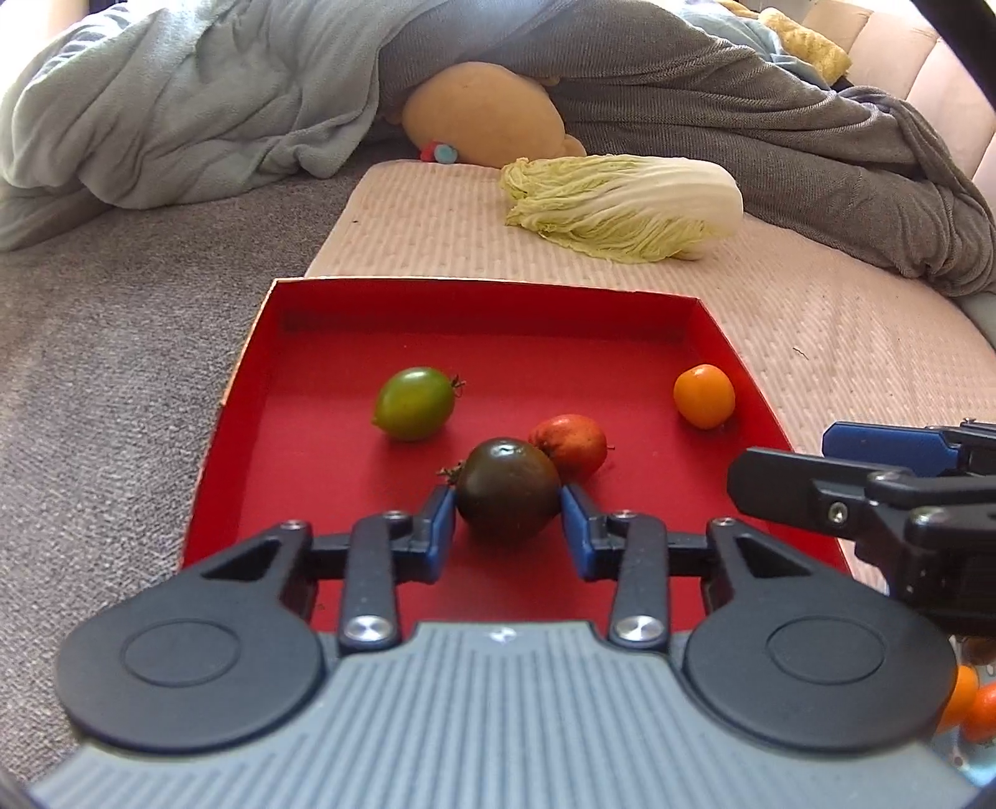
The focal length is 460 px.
> If a tool sweeps the green tomato at column 416, row 400 leftward in the camera image, does the green tomato at column 416, row 400 get closer to the orange tomato at column 703, row 391?
A: no
B: yes
A
> Starting at the middle of the photo, does the path to the red tray at column 295, row 447 head away from or towards the left border?
A: away from
B: towards
B
> Is it wrong to say that the orange tomato at column 703, row 391 sits right of the green tomato at column 416, row 400 from the camera's point of view?
A: yes
B: no
B
